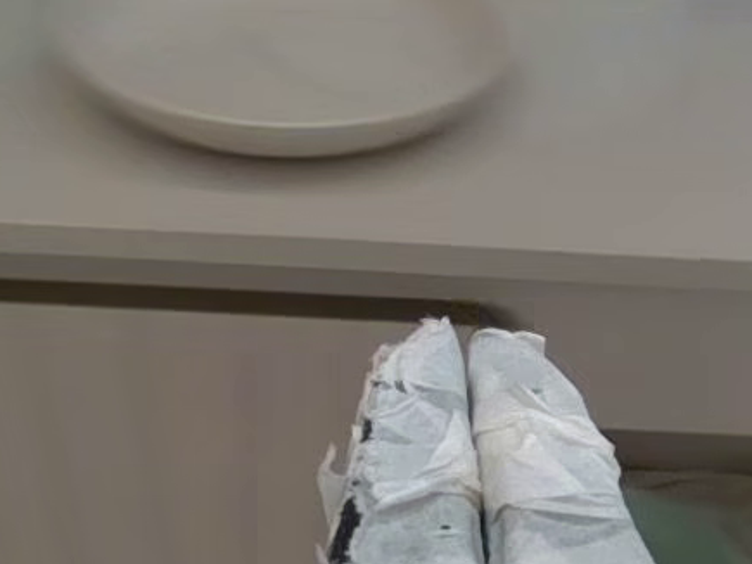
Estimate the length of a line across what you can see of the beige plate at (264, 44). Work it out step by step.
Physical span ≈ 19.5 cm
Endpoints: (57, 44), (505, 44)
Span in the image = 505 - 57 = 448 px
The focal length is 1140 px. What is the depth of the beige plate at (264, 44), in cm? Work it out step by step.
Distance = focal length * physical span / span in the image = 1140 * 19.5 / 448 = 49.6 cm
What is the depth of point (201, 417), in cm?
48.8
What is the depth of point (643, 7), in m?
0.58
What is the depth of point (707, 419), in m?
0.49
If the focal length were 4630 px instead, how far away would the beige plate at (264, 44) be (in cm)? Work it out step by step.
Distance = focal length * physical span / span in the image = 4630 * 19.5 / 448 = 201.5 cm
